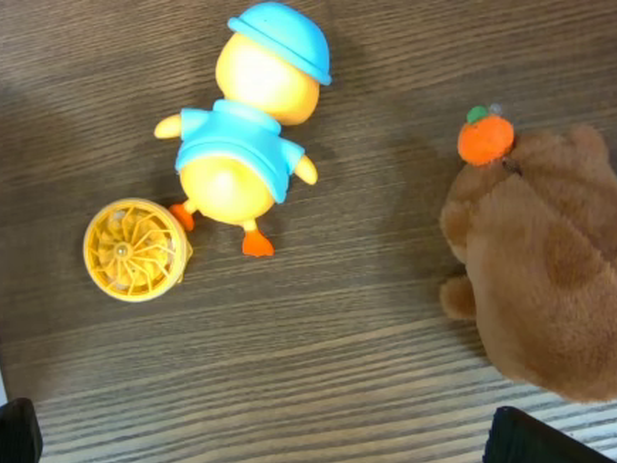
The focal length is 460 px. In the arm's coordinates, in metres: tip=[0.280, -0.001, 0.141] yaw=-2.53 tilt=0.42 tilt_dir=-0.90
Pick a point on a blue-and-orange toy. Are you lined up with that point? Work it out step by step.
Blue-and-orange toy: at (238, 162)
Going straight down, the gripper lands at: (280, 317)
Offset right in the image ≈ -0.017 m
Offset up in the image ≈ 0.073 m
Image right, in the arm's axes = (cos(yaw), sin(yaw)) = (cos(-2.53), sin(-2.53)) = (-0.819, -0.574)
Image up, in the arm's axes = (-sin(yaw), cos(yaw)) = (0.574, -0.819)
Move = offset right * image right + offset up * image up = -0.017 * (-0.819, -0.574) + 0.073 * (0.574, -0.819) = (0.056, -0.050) m
Goal = tip + move = (0.280, -0.001) + (0.056, -0.050) = (0.336, -0.051) m
Length of the move = sqrt(0.056^2 + (-0.050)^2) = 0.075 m
Lined up (within 0.02 m)? 0.075 >= 0.02, so no
